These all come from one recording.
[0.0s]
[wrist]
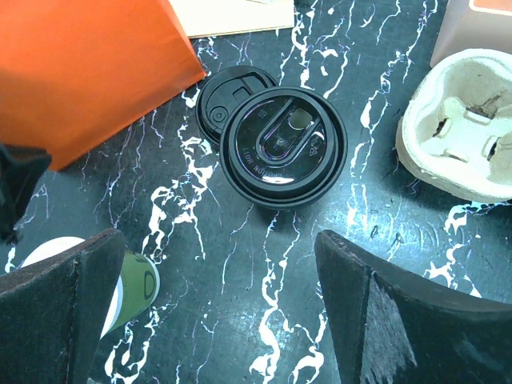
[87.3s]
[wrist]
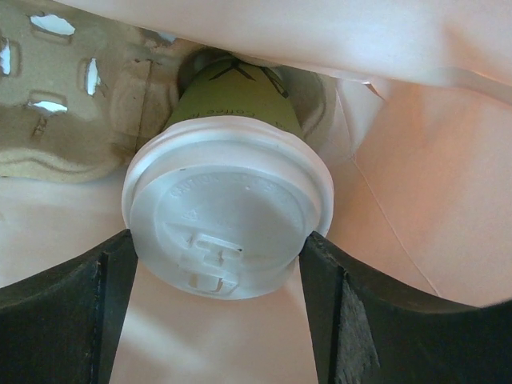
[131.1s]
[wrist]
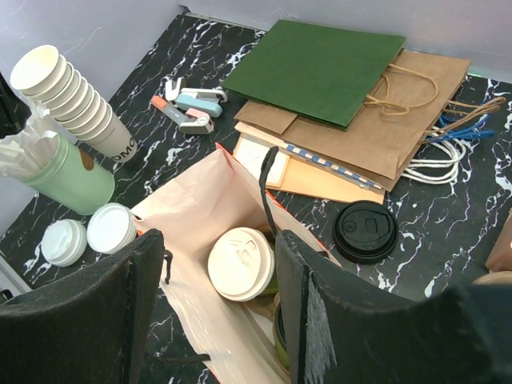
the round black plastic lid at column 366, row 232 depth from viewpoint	477 mm
